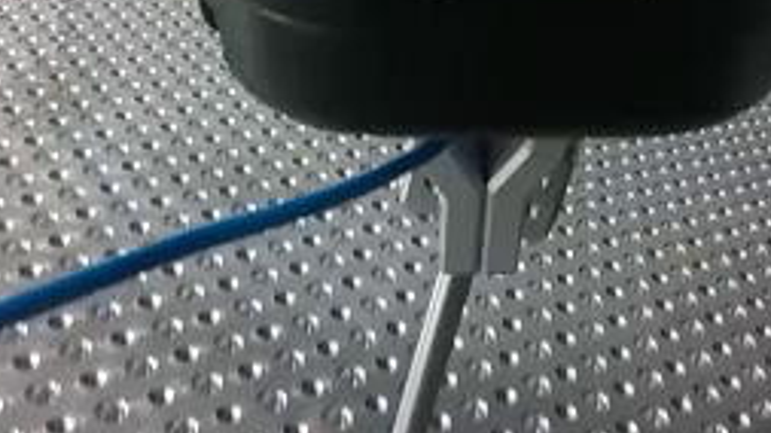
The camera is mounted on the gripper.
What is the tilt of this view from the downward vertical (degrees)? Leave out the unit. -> 60
